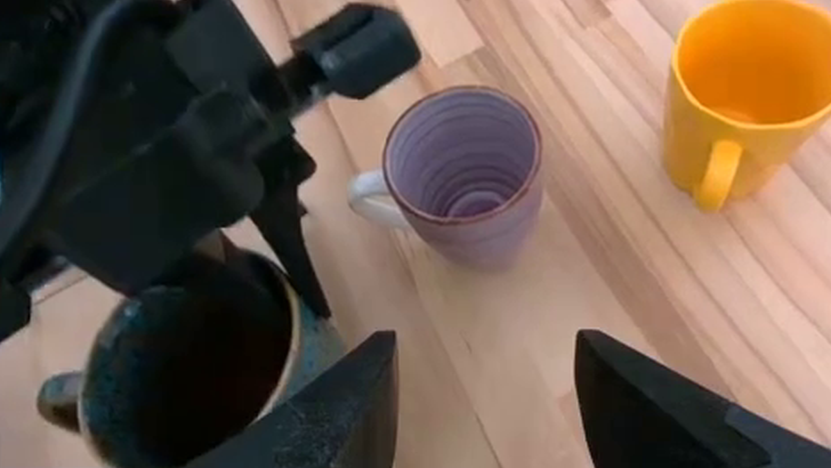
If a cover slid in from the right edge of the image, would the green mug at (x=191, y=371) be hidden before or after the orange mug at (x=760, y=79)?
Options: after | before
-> after
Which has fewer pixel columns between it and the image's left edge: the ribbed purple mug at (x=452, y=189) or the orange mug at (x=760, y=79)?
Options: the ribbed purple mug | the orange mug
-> the ribbed purple mug
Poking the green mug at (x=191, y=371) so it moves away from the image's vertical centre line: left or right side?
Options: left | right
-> right
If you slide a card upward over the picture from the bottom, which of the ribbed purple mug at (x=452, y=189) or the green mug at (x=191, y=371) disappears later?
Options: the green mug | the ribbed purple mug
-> the ribbed purple mug
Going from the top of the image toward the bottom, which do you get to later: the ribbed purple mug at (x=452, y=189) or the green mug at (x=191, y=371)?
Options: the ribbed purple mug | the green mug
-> the green mug
